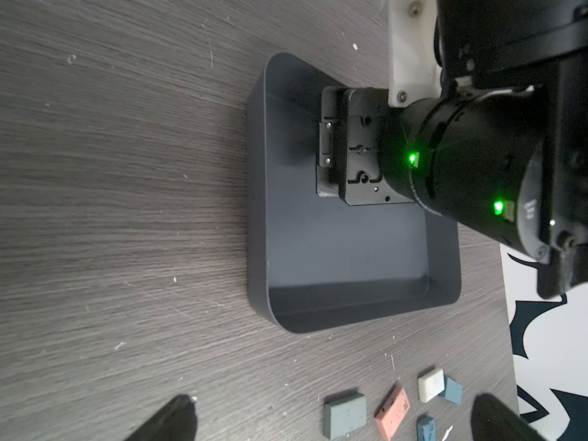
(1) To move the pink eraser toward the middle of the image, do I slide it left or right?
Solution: left
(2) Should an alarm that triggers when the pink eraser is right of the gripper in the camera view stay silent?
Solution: no
